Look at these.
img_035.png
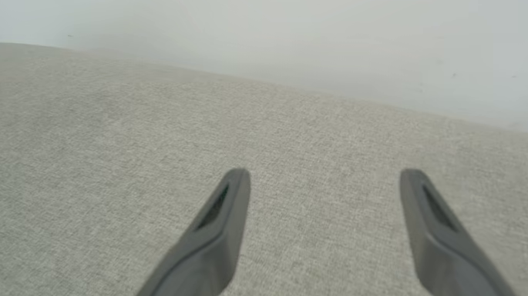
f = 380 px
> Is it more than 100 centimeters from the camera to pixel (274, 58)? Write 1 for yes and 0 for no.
0
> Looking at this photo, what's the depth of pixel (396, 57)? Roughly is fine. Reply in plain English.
Estimated at 48 centimeters.
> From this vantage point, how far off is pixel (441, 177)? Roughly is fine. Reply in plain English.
I'd estimate 23 centimeters.
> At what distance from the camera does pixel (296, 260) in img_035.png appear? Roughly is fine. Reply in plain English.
Depth: 19 centimeters.
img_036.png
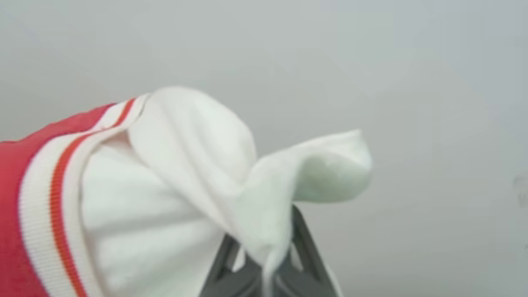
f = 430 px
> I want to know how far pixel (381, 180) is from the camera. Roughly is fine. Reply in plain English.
The camera is 49 centimeters from pixel (381, 180).
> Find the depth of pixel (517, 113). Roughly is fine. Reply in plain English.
Estimated at 45 centimeters.
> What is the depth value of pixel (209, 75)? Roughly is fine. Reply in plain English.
The depth is 44 centimeters.
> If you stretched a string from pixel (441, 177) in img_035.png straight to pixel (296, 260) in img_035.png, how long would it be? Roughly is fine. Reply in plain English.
Roughly 12 centimeters in a straight line.
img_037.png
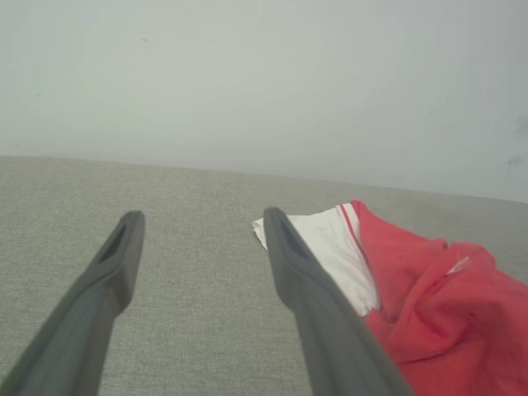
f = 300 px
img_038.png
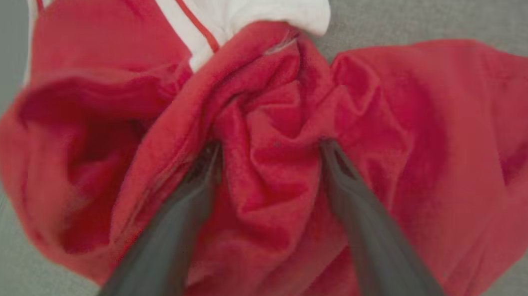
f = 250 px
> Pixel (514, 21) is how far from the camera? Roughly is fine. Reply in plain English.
About 14 centimeters from the camera.
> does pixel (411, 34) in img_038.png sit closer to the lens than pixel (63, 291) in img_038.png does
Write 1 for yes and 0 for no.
1
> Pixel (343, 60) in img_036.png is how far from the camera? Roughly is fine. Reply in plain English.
It's about 43 centimeters away.
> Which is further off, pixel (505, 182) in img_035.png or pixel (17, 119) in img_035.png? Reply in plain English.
The farther one is pixel (17, 119) in img_035.png.
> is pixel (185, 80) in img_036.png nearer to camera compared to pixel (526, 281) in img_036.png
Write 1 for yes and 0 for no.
1
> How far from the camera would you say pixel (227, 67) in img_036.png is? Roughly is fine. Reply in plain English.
Estimated at 44 centimeters.
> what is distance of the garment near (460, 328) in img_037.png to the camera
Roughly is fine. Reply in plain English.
Around 18 centimeters.
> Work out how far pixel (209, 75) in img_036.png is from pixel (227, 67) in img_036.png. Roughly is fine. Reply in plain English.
Around 2 centimeters.
